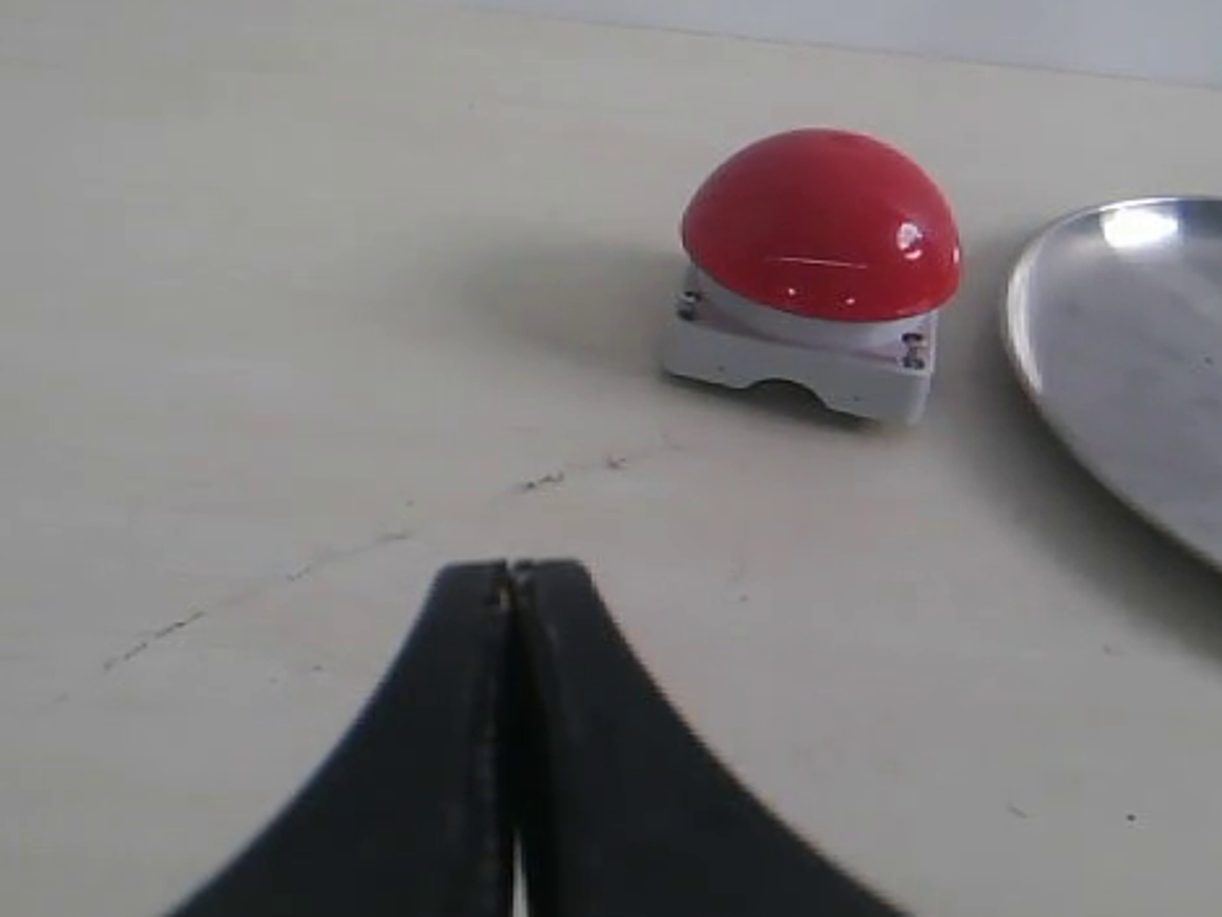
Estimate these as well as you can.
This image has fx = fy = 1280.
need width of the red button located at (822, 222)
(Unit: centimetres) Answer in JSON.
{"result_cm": 7.5}
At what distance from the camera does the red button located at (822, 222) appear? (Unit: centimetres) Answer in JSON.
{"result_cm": 34.6}
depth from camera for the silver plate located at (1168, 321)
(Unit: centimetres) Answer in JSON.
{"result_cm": 46.4}
